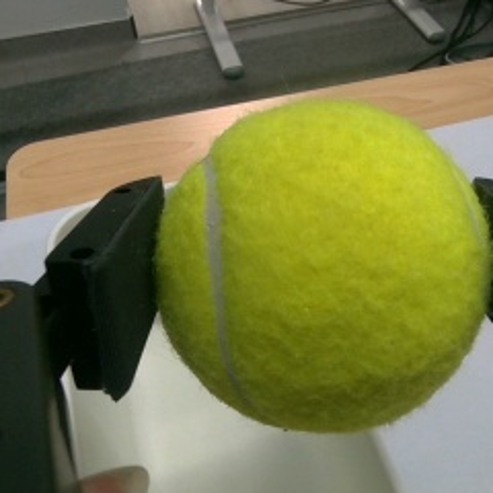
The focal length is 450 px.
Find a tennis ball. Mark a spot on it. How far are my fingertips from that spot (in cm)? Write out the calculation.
Where the fingertips would meet: at (307, 227), depth ≈ 10.8 cm
Tennis ball: at (325, 251), depth ≈ 7.6 cm
Forward = object depth − fingertip depth = 7.6 − 10.8 = -3.2 cm
Right of the fingertips ≈ 0.2 cm
Down from the fingertips ≈ 0.5 cm
Distance = √(forward² + right² + down²) = √((-3.2)² + 0.2² + 0.5²) = 3.2 cm
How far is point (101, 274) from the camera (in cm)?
7.5
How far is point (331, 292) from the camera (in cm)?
7.6
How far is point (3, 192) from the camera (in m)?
1.174
